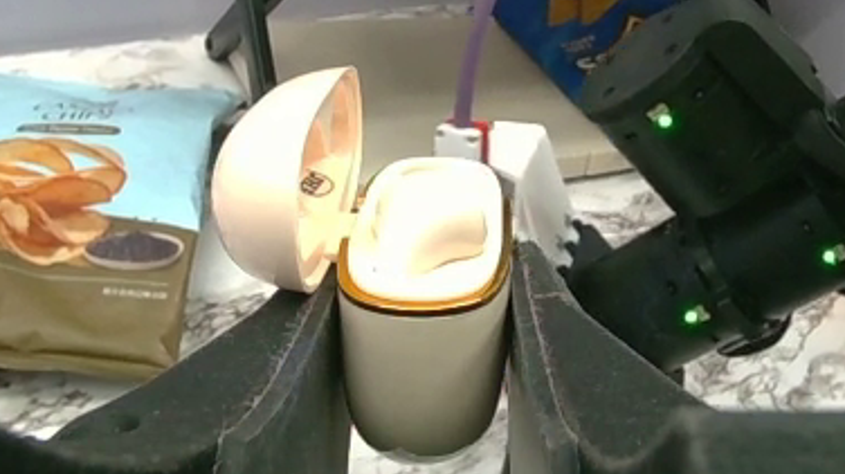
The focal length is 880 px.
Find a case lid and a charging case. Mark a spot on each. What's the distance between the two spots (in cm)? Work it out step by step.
Case lid: pixel (288, 167), depth: about 10.8 cm
Charging case: pixel (416, 245), depth: about 11.2 cm
Difference across the image: about 1.8 cm
Depth difference = 11.2 - 10.8 = 0.4 cm
Straight-line distance = sqrt(difference across the image^2 + depth difference^2) = sqrt(1.8^2 + 0.4^2) = 1.8 cm
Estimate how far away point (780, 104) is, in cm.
30.2
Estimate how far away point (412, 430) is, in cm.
11.4
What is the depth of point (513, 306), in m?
0.11
